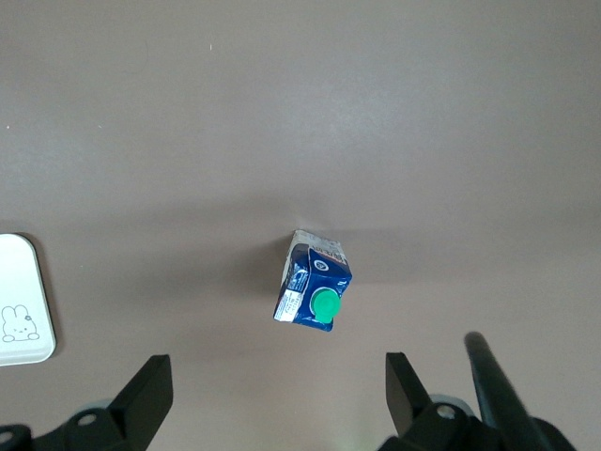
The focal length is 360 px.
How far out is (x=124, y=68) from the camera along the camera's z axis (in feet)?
1.738

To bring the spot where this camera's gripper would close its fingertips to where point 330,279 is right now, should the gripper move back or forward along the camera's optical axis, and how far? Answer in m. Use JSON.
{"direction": "forward", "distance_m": 0.236}

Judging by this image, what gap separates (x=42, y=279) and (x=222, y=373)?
0.333 metres

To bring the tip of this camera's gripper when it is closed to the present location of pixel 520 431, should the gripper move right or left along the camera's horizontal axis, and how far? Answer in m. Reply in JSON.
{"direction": "right", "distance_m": 0.068}

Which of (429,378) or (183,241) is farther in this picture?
(429,378)

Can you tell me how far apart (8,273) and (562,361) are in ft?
3.119

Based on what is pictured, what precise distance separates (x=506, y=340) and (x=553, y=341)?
0.279ft

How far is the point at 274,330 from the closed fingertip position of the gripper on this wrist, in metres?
0.468

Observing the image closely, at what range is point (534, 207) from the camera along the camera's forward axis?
1.920ft

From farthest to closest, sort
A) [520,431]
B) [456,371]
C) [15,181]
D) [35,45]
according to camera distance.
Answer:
[456,371] → [15,181] → [35,45] → [520,431]

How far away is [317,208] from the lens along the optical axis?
57.7 centimetres

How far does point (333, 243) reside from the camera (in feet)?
1.865

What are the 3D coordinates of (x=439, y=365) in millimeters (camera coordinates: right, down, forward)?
(242, 244, 637)

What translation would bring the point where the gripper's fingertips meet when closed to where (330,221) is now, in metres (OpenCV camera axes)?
(0.055, -0.069, 0.418)

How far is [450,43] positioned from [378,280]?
0.378 metres

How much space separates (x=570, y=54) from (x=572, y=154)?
148mm

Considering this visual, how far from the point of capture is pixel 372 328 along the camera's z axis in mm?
621

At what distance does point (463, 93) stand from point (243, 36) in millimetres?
339

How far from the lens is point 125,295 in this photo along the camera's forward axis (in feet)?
1.960

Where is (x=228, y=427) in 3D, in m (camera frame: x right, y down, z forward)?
(-0.134, 0.363, 0.652)

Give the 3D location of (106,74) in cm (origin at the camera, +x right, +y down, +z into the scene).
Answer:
(-28.9, -22.5, 53.1)

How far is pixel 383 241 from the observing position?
1.939 feet

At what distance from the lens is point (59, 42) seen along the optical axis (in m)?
0.521

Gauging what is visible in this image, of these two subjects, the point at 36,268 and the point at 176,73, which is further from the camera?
the point at 36,268

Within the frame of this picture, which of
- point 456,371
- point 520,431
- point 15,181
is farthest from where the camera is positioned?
point 456,371

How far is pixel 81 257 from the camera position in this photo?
0.583 m
